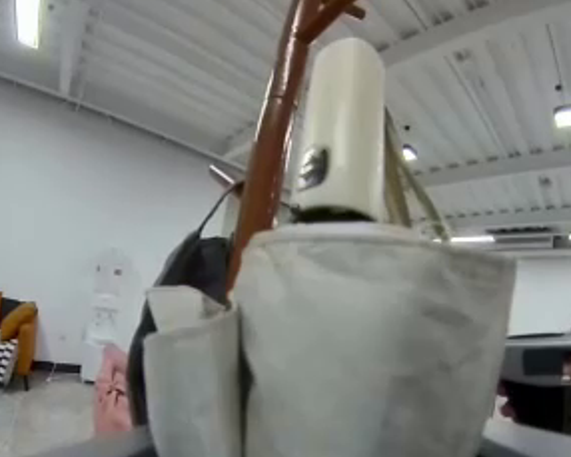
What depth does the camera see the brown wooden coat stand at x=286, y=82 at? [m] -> Estimated at 0.27 m.
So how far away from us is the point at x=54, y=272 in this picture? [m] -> It's 2.42 m away.
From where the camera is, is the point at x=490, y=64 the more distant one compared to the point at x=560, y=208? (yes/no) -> no
